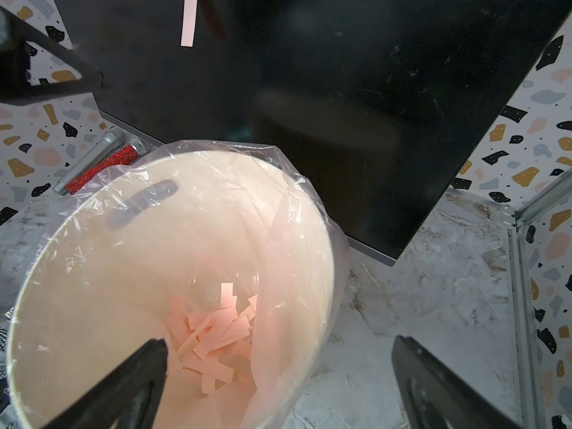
**What's the range from the camera to point (417, 115)?
(A) 1230 mm (B) 683 mm (C) 379 mm (D) 211 mm**
D

**What's the distance to point (112, 104) from the camera position?
(A) 230 mm (B) 449 mm**
B

**Find the depth of point (521, 399).
(A) 951 mm (B) 623 mm (C) 409 mm**
C

